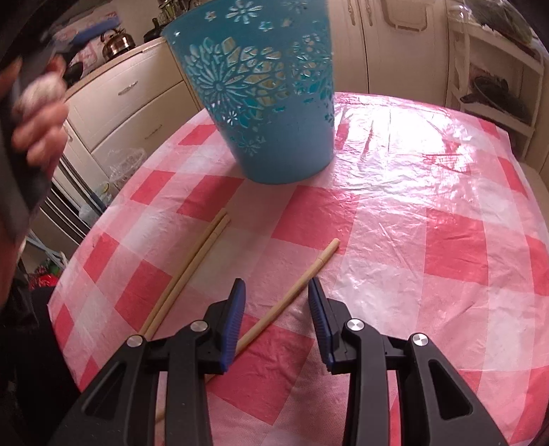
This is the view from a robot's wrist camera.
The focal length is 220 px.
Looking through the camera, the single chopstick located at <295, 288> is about 5.0 in away.
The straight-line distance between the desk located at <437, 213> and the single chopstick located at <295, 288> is 4.8 in.
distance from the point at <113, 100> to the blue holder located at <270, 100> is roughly 47.8 in
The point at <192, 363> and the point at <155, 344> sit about 0.9 in from each other.
